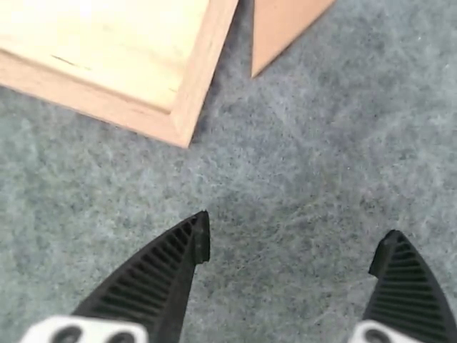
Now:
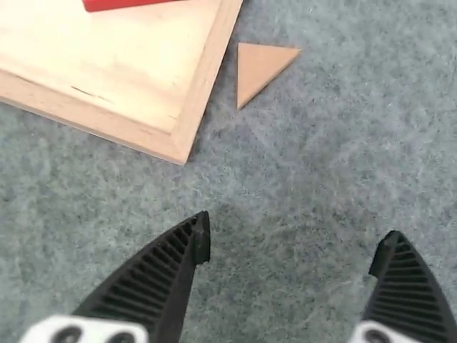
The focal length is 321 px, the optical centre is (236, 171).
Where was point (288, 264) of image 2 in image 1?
[304, 256]
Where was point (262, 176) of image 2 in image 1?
[279, 159]
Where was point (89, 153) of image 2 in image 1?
[79, 135]
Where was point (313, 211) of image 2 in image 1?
[338, 198]
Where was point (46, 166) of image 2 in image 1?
[32, 151]
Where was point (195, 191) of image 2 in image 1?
[200, 177]
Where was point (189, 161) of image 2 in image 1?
[193, 143]
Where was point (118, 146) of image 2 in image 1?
[112, 126]
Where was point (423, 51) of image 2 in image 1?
out of view
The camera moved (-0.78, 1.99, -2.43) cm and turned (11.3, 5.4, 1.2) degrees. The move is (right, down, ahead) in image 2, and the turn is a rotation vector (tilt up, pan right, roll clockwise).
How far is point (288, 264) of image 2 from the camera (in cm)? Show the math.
In image 1: (304, 256)
Lens distortion: small
With the camera's turn undone = (304, 256) rotated by (-11.3, -5.4, -1.2) degrees = (279, 325)
Parallax in y = 325 - 264 = 61 px
Pixels from centre = 325 - 171 = 154 px
Depth = (focal length * move down - pixels from centre * move ahead) / parallax = (321 * 1.99 - 154 * (-2.43)) / 61 = (638.79 - (-374.22)) / 61 = 1013.01 / 61 = 16.6 cm
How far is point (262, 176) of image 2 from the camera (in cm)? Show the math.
In image 1: (279, 159)
Lens distortion: small
With the camera's turn undone = (279, 159) rotated by (-11.3, -5.4, -1.2) degrees = (249, 222)
Parallax in y = 222 - 176 = 46 px
Pixels from centre = 222 - 171 = 51 px
Depth = (focal length * move down - pixels from centre * move ahead) / parallax = (321 * 1.99 - 51 * (-2.43)) / 46 = (638.79 - (-123.93)) / 46 = 762.72 / 46 = 16.6 cm
